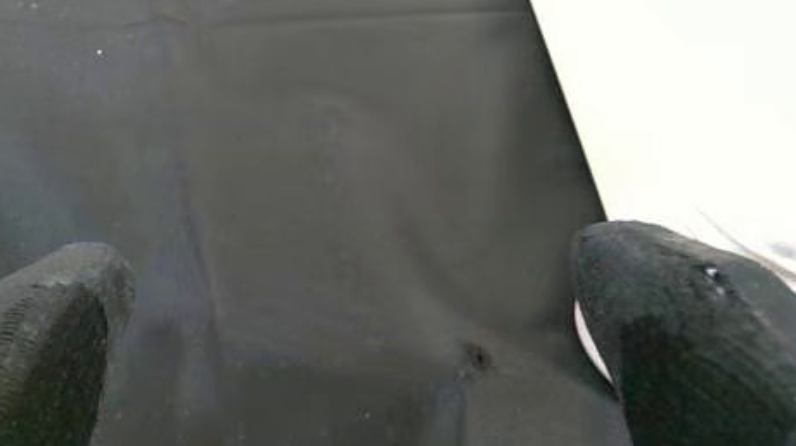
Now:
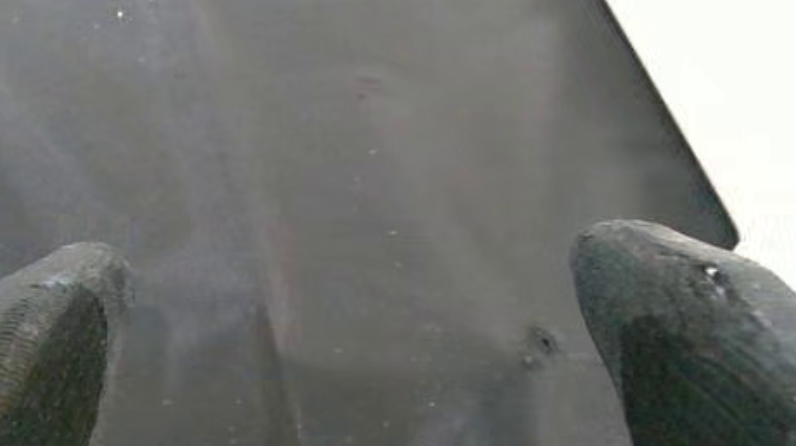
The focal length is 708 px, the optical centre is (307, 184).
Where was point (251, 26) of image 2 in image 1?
[222, 60]
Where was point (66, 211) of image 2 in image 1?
[38, 242]
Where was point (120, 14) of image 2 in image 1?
[99, 52]
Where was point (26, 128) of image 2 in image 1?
[5, 164]
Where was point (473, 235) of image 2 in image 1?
[423, 255]
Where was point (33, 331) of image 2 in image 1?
on the gripper
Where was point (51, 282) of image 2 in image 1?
on the gripper
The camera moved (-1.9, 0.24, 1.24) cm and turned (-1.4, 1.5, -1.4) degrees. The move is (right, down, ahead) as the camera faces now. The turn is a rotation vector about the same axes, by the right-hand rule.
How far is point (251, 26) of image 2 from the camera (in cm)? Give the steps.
Match in image 1: (222, 60)
Lens distortion: small
Without the rotation = (222, 60) rotated by (1.4, -1.5, 1.4) degrees = (206, 39)
Parallax in x = 206 - 251 = -45 px
Pixels from centre = 206 - 307 = -101 px
Depth = (focal length * move right - pixels from centre * move ahead) / parallax = (708 * (-1.9) - (-101) * 1.24) / (-45) = (-1345.2 - (-125.24)) / (-45) = -1219.96 / (-45) = 27.1 cm
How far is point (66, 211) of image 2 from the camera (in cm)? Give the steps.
Match in image 1: (38, 242)
Lens distortion: small
Without the rotation = (38, 242) rotated by (1.4, -1.5, 1.4) degrees = (16, 218)
Parallax in x = 16 - 66 = -50 px
Pixels from centre = 16 - 307 = -291 px
Depth = (focal length * move right - pixels from centre * move ahead) / parallax = (708 * (-1.9) - (-291) * 1.24) / (-50) = (-1345.2 - (-360.84)) / (-50) = -984.36 / (-50) = 19.7 cm
